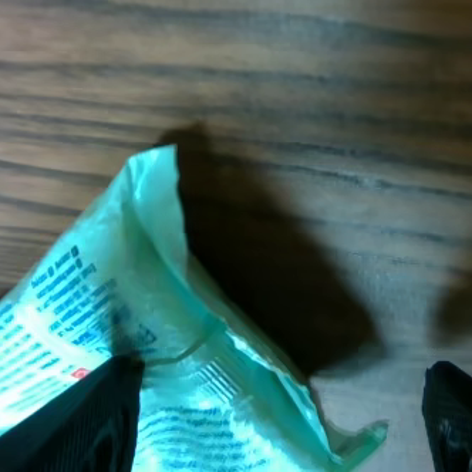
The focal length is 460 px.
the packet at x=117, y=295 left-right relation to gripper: left
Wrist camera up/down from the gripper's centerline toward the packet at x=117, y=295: up
